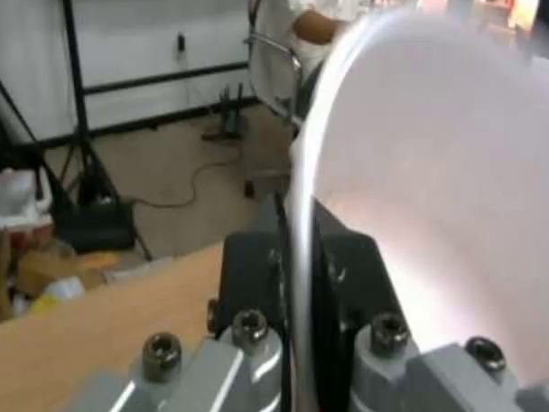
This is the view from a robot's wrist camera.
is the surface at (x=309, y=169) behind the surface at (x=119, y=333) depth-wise nope
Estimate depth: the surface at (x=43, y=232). It's roughly 1.667 meters from the lens.
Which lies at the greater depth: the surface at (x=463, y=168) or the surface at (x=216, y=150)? The surface at (x=216, y=150) is the farther one.
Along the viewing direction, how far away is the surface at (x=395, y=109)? Close to 0.194 meters.
